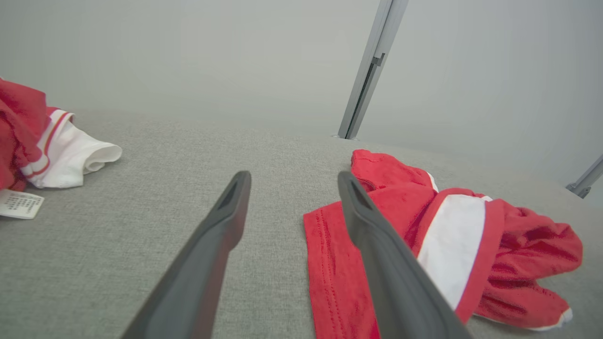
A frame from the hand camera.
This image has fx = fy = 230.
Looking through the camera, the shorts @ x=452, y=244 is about eighteen centimetres away.
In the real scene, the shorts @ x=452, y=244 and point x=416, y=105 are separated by sixty-three centimetres, point to point.
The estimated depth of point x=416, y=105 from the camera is seventy centimetres.
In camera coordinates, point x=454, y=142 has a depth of seventy-nine centimetres.
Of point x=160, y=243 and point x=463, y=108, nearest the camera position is point x=160, y=243.
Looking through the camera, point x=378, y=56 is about sixty-two centimetres away.
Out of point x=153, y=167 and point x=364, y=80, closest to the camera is point x=153, y=167.
